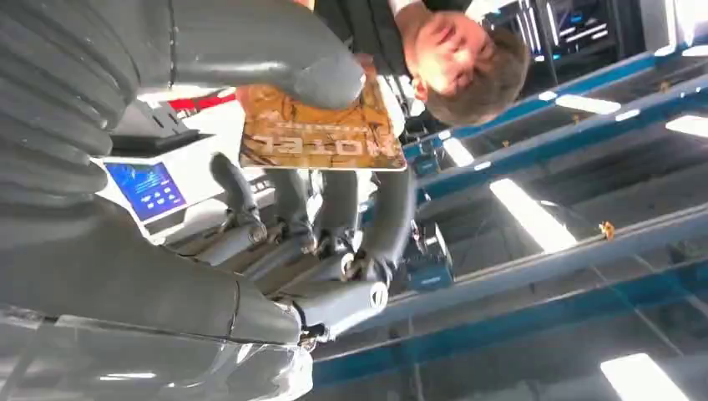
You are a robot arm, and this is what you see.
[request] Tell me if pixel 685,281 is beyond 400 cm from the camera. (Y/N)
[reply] N
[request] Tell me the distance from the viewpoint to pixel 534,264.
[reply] 229 cm
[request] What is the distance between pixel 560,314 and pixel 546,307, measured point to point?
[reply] 9 cm
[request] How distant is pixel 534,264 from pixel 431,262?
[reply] 68 cm
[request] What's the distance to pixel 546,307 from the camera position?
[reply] 197 cm
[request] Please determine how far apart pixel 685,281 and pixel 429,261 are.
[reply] 129 cm
